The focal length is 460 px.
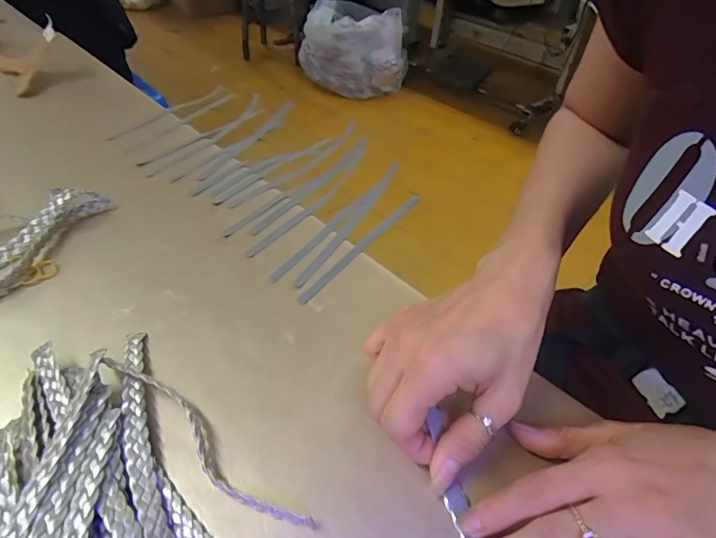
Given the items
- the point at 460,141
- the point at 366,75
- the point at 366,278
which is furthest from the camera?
the point at 366,75

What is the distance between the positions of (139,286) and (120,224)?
8.2 centimetres

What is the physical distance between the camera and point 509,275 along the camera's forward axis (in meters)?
0.263

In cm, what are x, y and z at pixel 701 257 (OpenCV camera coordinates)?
(15.0, -0.5, 19.9)

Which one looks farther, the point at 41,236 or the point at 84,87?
the point at 84,87

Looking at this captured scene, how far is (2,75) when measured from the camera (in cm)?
60.6

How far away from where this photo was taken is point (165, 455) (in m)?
0.255

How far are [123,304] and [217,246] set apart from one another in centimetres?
8.4

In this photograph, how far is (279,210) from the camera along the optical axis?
0.413 metres

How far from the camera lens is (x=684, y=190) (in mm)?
201

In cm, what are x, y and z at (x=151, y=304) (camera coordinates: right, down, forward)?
(-15.2, 2.6, 33.5)

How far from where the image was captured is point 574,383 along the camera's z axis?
33.1 cm

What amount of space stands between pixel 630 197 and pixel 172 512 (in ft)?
0.919

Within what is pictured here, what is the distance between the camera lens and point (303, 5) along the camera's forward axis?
7.888 ft

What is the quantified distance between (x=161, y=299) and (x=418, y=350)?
0.206 m

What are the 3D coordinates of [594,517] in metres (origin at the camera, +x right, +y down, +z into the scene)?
(0.106, 0.111, 0.203)

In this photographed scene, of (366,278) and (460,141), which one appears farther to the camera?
(460,141)

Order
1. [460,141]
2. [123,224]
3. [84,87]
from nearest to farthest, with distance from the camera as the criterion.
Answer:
1. [123,224]
2. [84,87]
3. [460,141]

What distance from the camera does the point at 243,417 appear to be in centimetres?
27.5

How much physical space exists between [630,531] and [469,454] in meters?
0.075

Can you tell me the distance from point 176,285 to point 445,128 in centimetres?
168.9

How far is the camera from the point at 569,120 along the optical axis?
0.355m

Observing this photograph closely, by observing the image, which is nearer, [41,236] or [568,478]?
[568,478]
